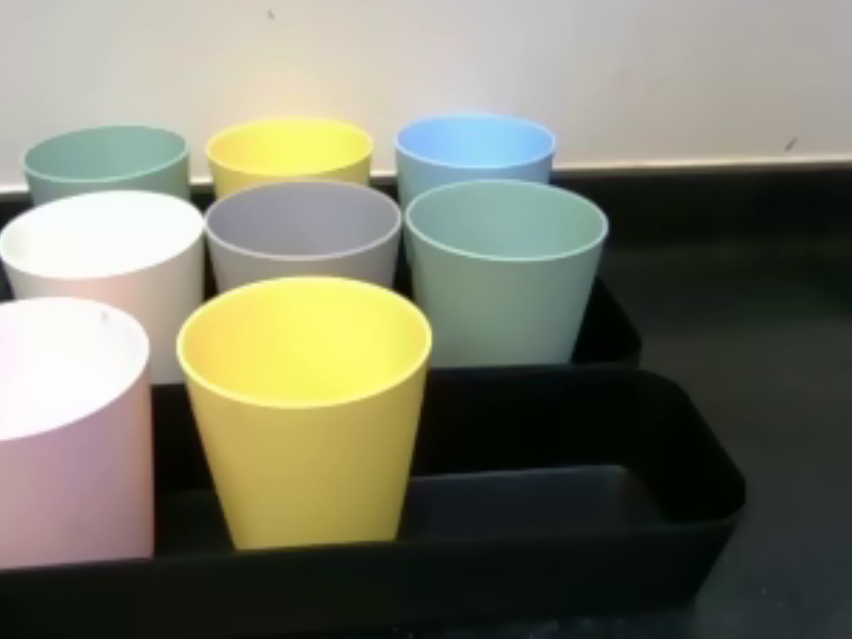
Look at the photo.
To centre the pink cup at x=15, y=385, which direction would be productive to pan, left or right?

Left

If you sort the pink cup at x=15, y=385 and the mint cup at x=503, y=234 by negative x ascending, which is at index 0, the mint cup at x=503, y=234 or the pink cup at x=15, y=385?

The mint cup

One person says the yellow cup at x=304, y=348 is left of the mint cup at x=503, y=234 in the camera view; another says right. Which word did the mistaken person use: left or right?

Right

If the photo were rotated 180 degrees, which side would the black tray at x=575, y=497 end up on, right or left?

Left

